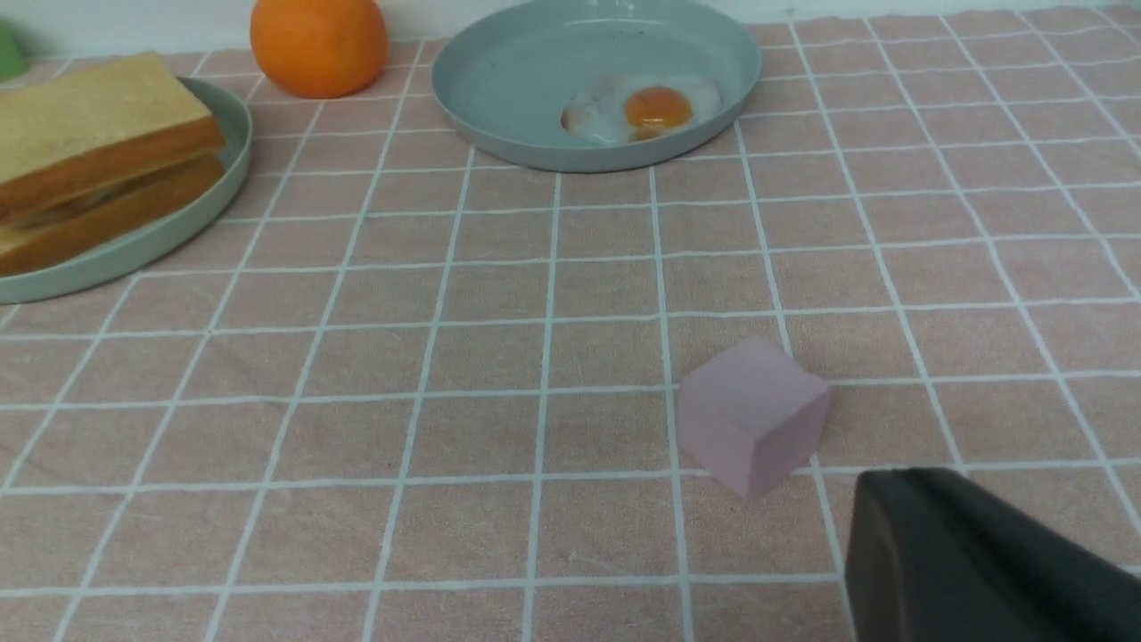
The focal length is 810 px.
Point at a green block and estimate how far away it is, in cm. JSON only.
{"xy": [13, 65], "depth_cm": 52.9}
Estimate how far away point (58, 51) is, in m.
0.56
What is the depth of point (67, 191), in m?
0.34
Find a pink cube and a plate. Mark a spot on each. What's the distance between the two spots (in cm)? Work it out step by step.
Pink cube: pixel (751, 399), depth ≈ 25.4 cm
Plate: pixel (545, 47), depth ≈ 52.1 cm
Difference across the image ≈ 22.0 cm
Depth difference = 52.1 − 25.4 = 26.7 cm
Straight-line distance = √(difference across the image² + depth difference²) = √(22.0² + 26.7²) = 34.6 cm
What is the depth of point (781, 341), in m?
0.32
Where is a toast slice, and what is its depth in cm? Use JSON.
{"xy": [109, 123], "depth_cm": 36.4}
